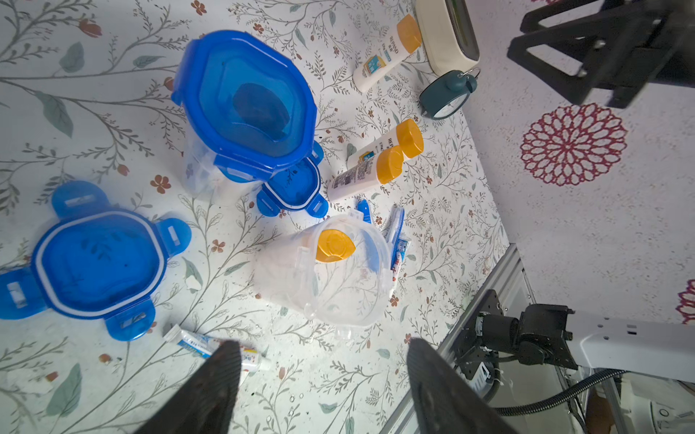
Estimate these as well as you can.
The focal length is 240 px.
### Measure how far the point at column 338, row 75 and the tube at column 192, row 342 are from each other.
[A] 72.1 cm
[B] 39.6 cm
B

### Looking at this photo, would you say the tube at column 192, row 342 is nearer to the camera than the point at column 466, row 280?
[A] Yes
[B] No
A

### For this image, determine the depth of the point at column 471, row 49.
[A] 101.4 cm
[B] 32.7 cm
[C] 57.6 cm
C

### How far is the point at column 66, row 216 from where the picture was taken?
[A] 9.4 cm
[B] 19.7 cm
B

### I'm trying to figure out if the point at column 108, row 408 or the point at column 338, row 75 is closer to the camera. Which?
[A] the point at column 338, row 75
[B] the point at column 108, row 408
B

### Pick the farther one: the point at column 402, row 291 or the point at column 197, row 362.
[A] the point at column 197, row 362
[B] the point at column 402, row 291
B

